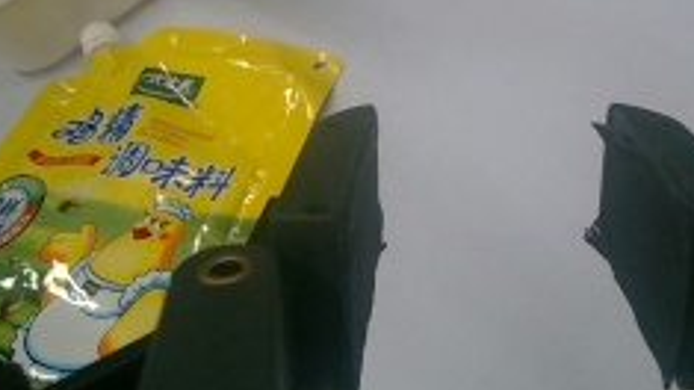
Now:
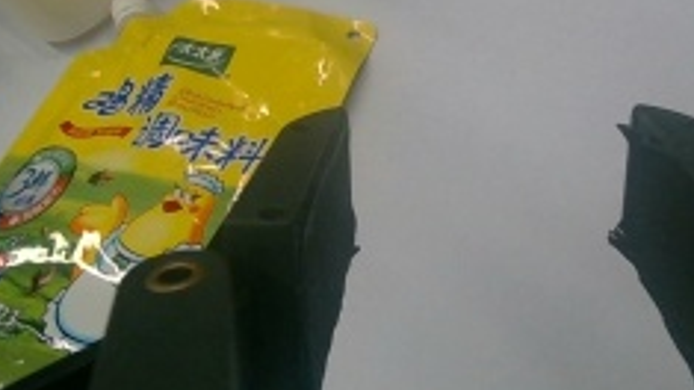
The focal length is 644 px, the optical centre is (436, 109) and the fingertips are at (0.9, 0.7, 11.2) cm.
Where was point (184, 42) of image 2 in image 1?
[154, 72]
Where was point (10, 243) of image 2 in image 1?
out of view
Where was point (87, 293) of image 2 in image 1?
[58, 319]
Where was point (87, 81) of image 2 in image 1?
[56, 110]
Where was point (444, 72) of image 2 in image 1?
[406, 102]
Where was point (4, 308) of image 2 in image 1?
out of view
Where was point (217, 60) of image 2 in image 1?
[187, 90]
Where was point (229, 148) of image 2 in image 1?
[199, 176]
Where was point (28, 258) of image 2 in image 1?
out of view
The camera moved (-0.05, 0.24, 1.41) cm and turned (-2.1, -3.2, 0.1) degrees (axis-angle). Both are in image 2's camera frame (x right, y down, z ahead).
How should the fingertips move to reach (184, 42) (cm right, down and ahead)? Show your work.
In image 1: (154, 72)
Lens distortion: small, but the parallax is too slight for a reliable depth
Depth ≈ 30.7 cm
Right of the camera = (x - centre x) · depth / focal length = (184 - 436) · 30.7 / 644 = -12.0 cm
Down from the camera = (y - centre y) · depth / focal length = (42 - 109) · 30.7 / 644 = -3.2 cm
From the fingertips = (right, down, depth) - fingertips = (-12.0, -3.2, 30.7) - (0.9, 0.7, 11.2) = (-12.9, -3.9, 19.5) cm
Would closing now pinch that exact spot? no
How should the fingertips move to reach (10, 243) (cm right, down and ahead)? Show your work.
In image 1: out of view, so can't triangulate
Depth ≈ 24.4 cm
Right of the camera ≈ -16.3 cm
Down from the camera ≈ 5.2 cm
From the fingertips = (right, down, depth) - fingertips = (-16.3, 5.2, 24.4) - (0.9, 0.7, 11.2) = (-17.2, 4.5, 13.2) cm
Would closing now pinch that exact spot? no
